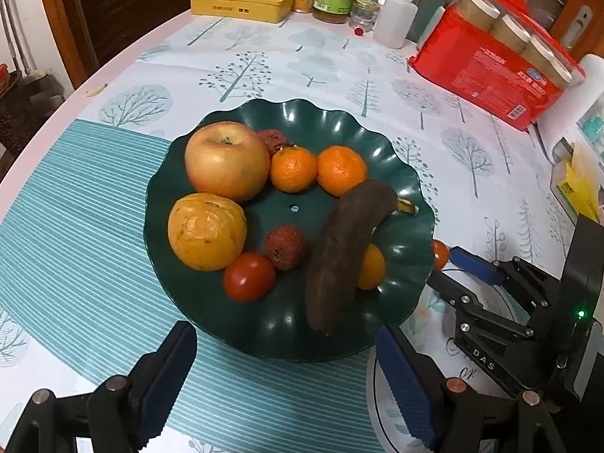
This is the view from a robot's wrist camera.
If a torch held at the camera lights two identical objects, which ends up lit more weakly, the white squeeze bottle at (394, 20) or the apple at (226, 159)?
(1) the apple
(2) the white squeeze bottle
2
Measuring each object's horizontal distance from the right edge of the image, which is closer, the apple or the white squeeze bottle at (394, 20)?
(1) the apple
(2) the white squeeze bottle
2
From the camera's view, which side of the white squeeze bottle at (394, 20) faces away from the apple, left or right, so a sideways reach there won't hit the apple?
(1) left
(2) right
2
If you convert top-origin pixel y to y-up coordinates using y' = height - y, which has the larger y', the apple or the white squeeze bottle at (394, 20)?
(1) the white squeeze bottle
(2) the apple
1
